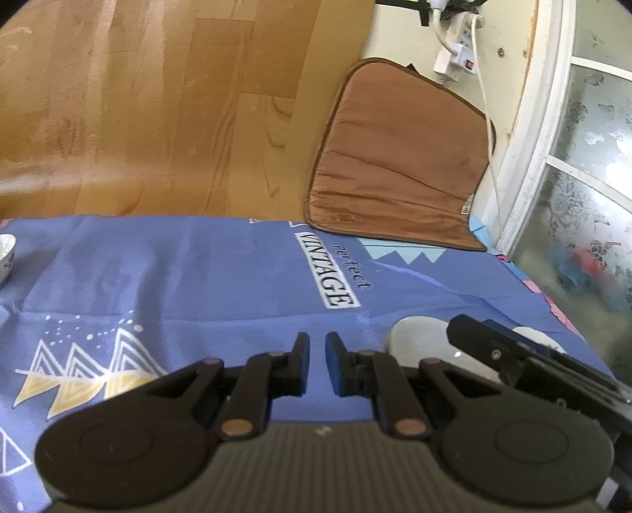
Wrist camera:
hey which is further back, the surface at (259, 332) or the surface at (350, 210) the surface at (350, 210)
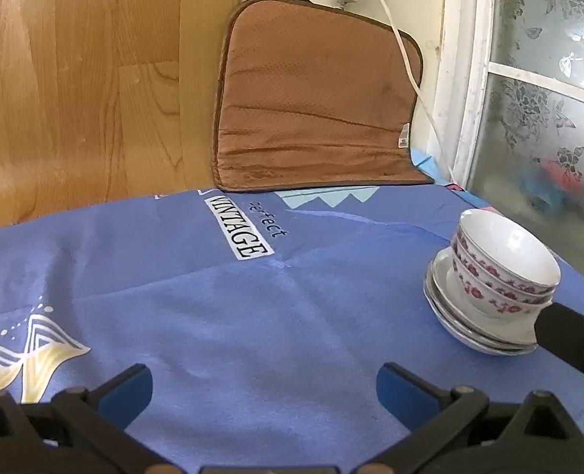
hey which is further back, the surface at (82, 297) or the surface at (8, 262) the surface at (8, 262)
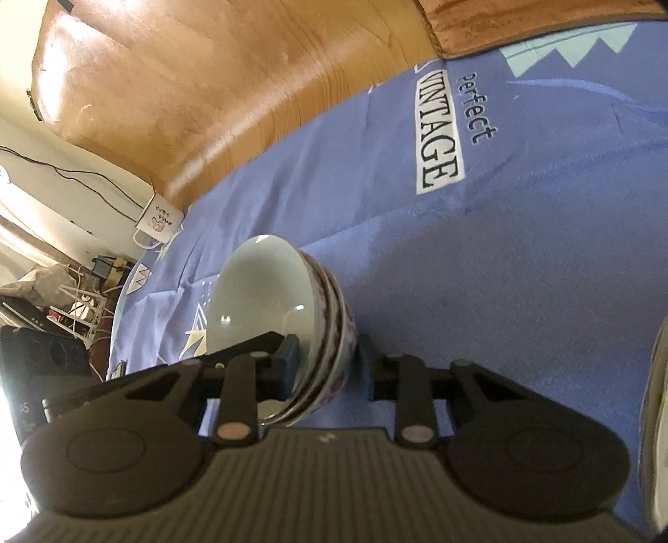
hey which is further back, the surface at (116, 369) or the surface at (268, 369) the surface at (116, 369)
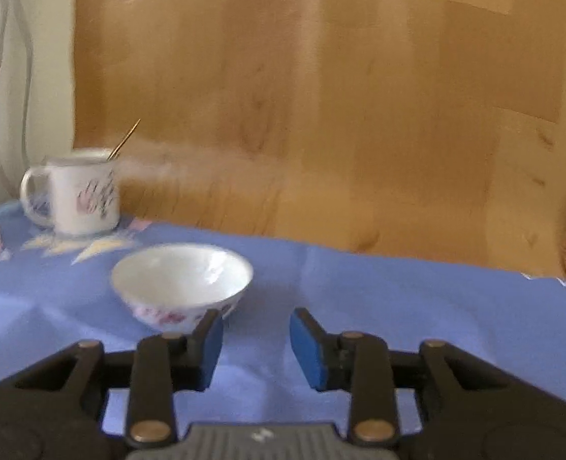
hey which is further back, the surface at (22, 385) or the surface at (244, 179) the surface at (244, 179)
